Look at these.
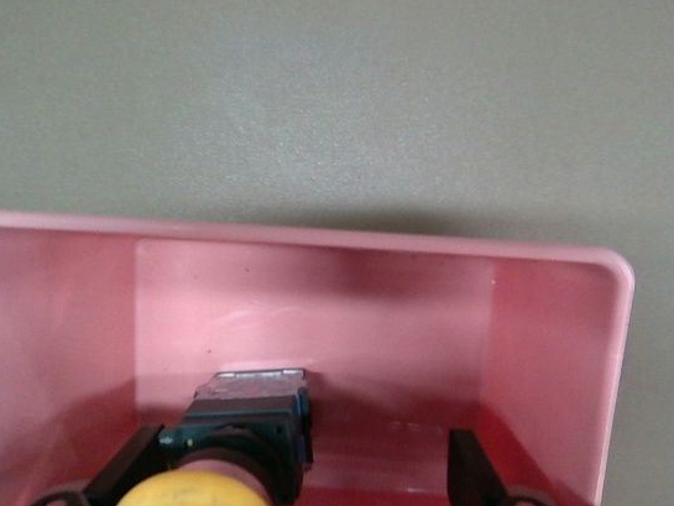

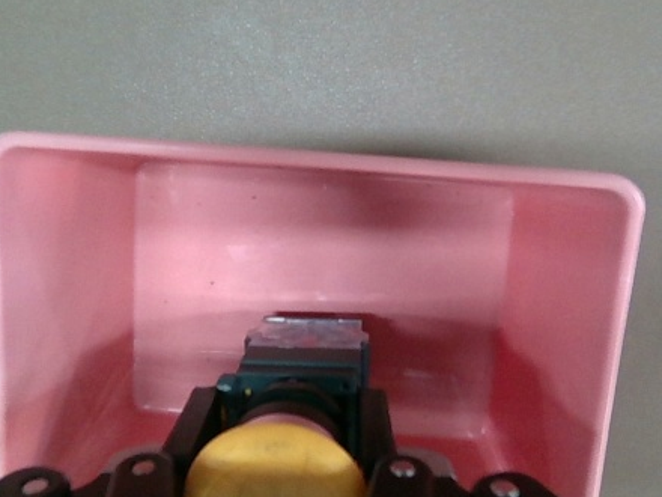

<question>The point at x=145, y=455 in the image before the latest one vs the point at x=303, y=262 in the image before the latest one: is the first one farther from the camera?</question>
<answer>nope</answer>
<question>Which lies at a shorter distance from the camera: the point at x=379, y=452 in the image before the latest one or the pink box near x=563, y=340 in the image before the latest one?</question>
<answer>the pink box near x=563, y=340 in the image before the latest one</answer>
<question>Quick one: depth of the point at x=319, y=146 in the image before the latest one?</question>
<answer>0.167 m</answer>
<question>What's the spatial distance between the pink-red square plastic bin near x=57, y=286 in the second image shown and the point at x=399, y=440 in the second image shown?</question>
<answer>0.127 m</answer>
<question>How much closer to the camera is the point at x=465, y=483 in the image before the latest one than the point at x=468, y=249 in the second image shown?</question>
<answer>0.074 m</answer>
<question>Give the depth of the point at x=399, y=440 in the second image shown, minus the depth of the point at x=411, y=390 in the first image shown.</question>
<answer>0.037 m</answer>
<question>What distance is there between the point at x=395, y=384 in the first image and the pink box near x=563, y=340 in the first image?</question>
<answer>0.067 m</answer>
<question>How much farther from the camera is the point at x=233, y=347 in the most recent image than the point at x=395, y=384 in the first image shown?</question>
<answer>0.034 m</answer>
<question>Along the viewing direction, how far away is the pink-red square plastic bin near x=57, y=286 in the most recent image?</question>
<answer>0.154 m</answer>
